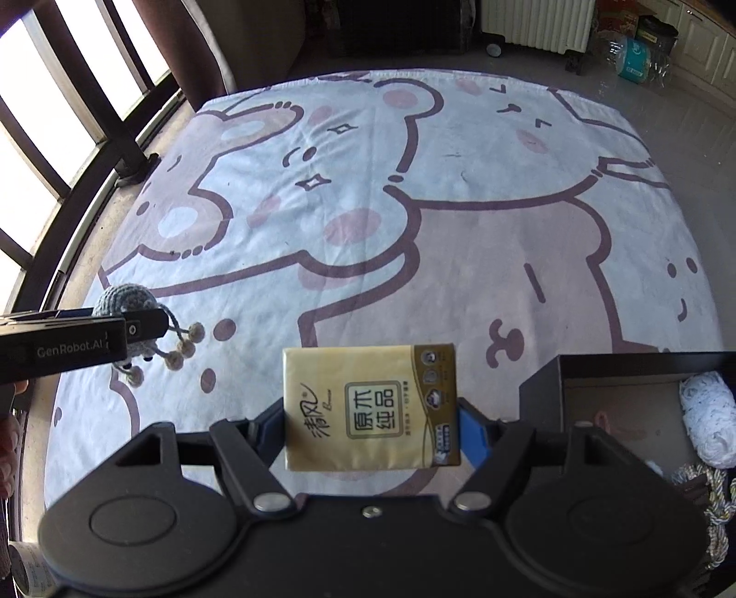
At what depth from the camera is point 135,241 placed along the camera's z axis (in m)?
0.338

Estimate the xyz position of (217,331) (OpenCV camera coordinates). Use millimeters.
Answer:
(-130, 10, 263)

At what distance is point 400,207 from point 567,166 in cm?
20.1

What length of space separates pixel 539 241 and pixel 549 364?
144 millimetres

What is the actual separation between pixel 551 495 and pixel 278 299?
0.247 metres

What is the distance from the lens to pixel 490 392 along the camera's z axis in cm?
22.0

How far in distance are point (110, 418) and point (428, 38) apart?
1112 millimetres

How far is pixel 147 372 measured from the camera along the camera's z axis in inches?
10.09

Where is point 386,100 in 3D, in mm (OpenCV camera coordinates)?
(15, -287, 382)

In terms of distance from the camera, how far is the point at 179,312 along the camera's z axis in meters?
0.278

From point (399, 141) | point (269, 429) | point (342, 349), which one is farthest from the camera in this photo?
point (399, 141)

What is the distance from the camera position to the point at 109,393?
0.254m

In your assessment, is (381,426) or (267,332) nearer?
(381,426)

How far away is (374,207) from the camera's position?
29.7cm

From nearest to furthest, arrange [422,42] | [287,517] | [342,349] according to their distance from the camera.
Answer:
[287,517], [342,349], [422,42]

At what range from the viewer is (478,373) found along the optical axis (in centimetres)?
22.6

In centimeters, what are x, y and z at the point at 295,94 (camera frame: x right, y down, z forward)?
(-11.6, -32.7, 41.2)

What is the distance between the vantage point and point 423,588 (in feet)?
0.123

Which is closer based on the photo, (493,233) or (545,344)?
(545,344)

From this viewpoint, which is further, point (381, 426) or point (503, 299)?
point (503, 299)

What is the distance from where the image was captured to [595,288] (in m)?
0.242

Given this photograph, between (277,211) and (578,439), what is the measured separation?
309 millimetres

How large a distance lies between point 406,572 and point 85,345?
0.476 feet
